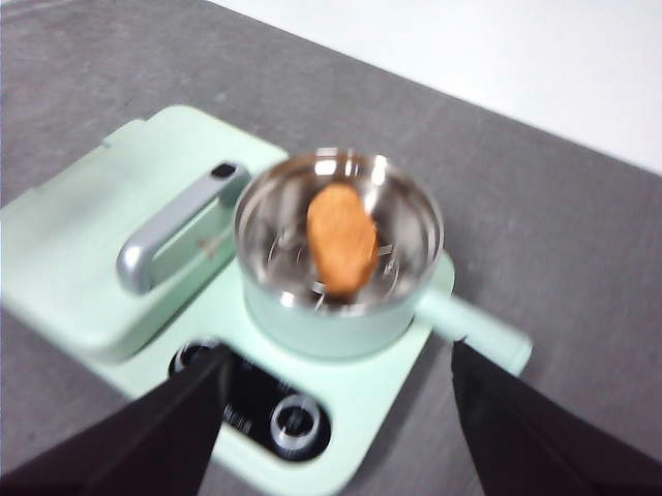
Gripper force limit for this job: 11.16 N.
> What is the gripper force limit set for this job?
11.16 N
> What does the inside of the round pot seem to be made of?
It seems to be made of shiny metal.
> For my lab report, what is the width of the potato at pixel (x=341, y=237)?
I'd estimate 5.1 centimeters.
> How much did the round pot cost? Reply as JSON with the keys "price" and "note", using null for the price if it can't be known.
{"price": null, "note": "The price can't be told from the photo."}
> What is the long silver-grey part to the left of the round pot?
A handle
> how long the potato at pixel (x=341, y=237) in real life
That's around 8.9 centimeters.
